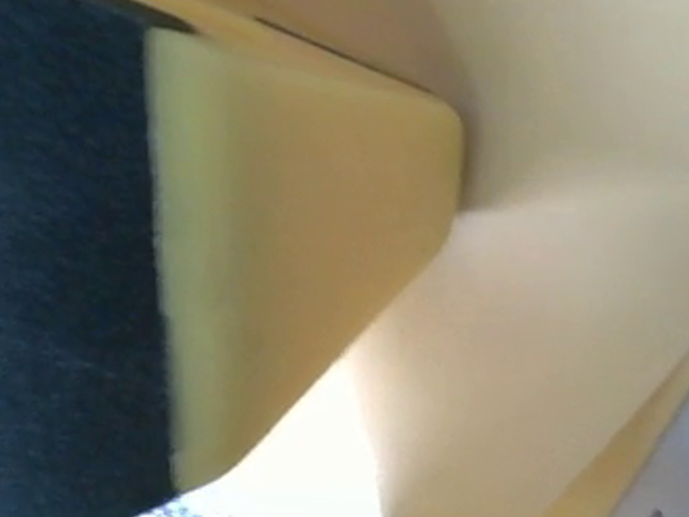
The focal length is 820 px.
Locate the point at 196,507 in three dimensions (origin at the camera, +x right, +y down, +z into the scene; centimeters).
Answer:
(-2.6, 4.3, 14.1)

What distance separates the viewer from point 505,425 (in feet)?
0.304

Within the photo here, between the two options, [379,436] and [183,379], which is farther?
[379,436]

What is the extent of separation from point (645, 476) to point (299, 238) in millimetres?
47

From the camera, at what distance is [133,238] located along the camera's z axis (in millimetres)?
53

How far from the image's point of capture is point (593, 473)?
8.7 cm

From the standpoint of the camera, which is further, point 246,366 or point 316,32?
point 316,32

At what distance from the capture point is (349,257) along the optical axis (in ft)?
0.226

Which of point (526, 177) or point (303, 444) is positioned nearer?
point (526, 177)

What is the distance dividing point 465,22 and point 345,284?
3.1 centimetres

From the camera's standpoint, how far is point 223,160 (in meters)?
0.052

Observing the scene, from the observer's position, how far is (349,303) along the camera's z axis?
7.1cm

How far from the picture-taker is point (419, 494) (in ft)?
0.344

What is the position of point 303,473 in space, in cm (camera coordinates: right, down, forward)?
(-0.6, 3.1, 11.9)

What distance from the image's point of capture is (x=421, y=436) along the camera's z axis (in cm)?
10.2

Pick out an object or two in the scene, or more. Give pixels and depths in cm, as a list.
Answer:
- paper (612,217): 7.7 cm
